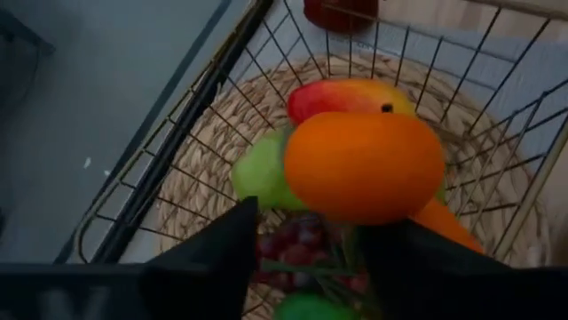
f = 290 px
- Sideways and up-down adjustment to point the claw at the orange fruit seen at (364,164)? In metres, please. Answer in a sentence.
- Go 0.008 meters to the right and 0.033 meters up.
